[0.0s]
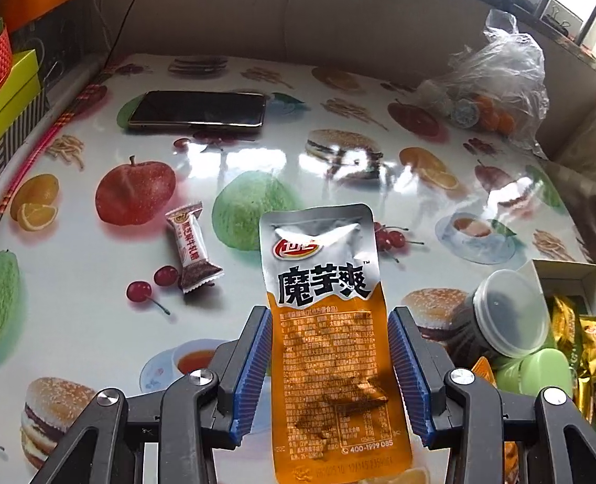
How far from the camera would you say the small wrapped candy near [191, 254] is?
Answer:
about 22.9 centimetres
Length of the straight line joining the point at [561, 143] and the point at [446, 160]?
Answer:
about 50.8 centimetres
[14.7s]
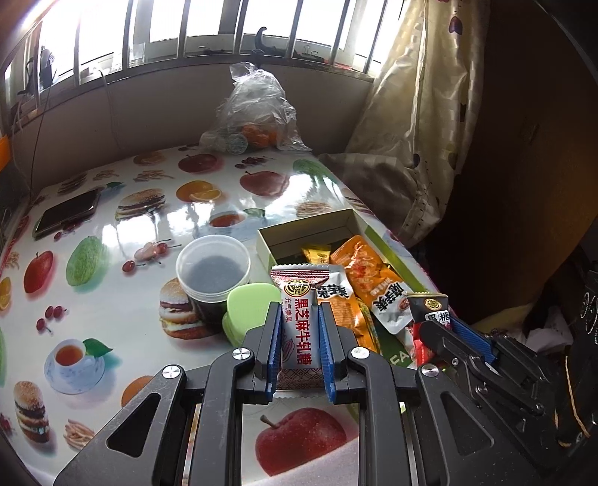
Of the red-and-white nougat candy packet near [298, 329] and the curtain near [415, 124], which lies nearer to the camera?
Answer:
the red-and-white nougat candy packet
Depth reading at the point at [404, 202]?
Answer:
about 61.4 centimetres
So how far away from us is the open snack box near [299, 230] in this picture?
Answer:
about 29.7 centimetres
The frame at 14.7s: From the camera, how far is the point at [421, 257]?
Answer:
about 73.5 centimetres
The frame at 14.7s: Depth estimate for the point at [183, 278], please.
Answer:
about 17.7 centimetres
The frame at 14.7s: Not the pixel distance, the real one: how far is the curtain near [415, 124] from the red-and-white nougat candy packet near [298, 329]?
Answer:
about 62.5 centimetres
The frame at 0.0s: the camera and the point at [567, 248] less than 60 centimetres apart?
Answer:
yes
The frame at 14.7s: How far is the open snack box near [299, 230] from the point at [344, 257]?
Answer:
about 6.8 centimetres
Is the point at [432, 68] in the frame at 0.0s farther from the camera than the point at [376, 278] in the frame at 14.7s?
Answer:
yes
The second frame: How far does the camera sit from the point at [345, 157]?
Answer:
about 64.9 centimetres
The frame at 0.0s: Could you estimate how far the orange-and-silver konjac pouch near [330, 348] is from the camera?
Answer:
about 11.9 centimetres
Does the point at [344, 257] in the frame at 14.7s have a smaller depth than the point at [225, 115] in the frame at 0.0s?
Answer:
yes
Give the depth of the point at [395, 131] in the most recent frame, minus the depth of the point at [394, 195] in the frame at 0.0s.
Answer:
29.8 centimetres
